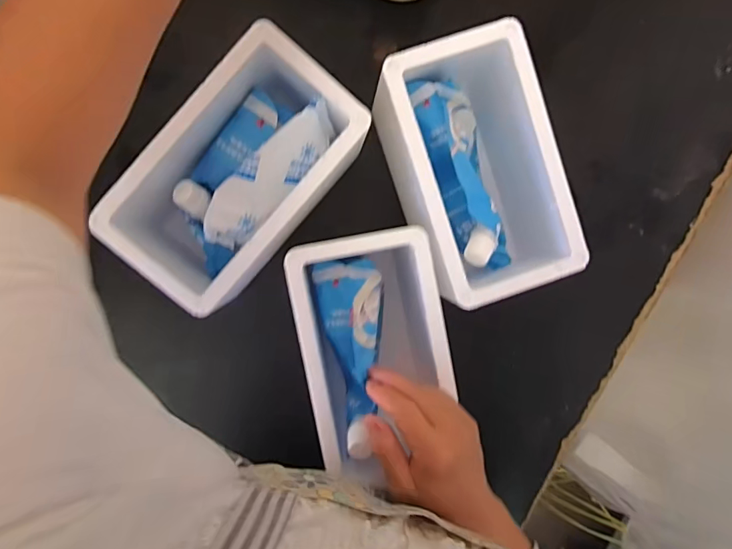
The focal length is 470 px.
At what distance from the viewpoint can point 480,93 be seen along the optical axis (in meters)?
0.499

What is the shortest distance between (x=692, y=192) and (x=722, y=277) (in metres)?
0.169

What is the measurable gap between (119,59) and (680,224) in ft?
1.940

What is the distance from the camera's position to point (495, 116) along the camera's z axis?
0.484 m

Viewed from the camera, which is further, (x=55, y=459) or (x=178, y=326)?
(x=178, y=326)

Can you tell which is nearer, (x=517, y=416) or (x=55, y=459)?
(x=55, y=459)

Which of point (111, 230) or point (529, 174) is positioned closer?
point (111, 230)

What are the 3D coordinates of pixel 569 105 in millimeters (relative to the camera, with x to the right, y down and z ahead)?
(233, -193, 542)

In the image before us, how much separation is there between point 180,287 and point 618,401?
2.409 ft

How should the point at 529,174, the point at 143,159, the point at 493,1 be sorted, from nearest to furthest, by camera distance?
the point at 143,159 < the point at 529,174 < the point at 493,1

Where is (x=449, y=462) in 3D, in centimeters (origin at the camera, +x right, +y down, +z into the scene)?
(6.3, 14.1, 35.6)

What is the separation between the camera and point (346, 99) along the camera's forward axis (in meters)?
0.398

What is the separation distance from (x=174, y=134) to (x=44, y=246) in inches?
8.10

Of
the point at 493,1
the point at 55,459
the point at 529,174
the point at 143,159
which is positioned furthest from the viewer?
the point at 493,1

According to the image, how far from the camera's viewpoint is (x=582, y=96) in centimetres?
54.5

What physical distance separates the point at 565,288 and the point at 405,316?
0.201 metres

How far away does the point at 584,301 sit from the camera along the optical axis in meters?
0.568

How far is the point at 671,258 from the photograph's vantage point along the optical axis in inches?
22.45

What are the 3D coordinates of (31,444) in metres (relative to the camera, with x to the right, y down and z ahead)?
(-0.130, 0.066, 0.184)

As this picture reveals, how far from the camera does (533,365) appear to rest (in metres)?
0.580

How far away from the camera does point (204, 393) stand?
1.769 feet

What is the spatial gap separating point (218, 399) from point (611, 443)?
2.157 feet

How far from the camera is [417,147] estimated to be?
1.336ft
